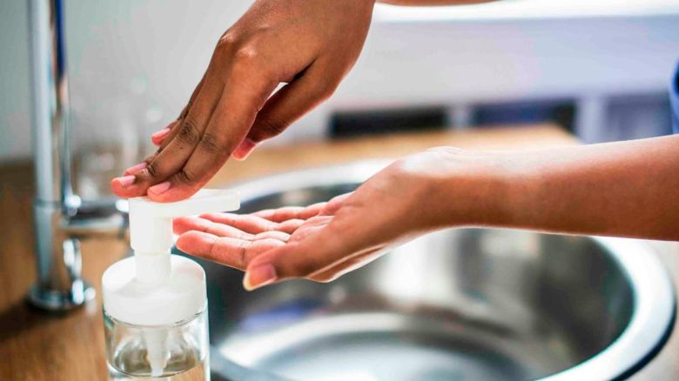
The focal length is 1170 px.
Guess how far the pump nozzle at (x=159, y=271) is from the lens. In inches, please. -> Around 24.2 inches
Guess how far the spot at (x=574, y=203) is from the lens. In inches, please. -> Around 25.3 inches
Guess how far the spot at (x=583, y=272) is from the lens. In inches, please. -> Around 35.7 inches
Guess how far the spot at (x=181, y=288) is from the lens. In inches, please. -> Around 24.1 inches
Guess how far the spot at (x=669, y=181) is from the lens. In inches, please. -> Around 25.1 inches
